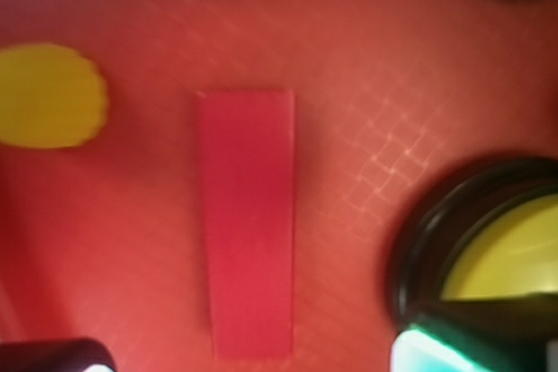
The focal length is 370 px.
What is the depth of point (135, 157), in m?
0.121
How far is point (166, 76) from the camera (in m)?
0.114
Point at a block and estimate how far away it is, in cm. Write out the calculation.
Position in the image: (247, 225)
Edges: (246, 89), (246, 359)
Size in pixels = 359 − 89 = 270 px
Actual size ≈ 8.8 cm
Distance = focal length × actual size ÷ size in pixels = 370 × 8.8 ÷ 270 = 12.1 cm
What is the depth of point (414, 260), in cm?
12.1
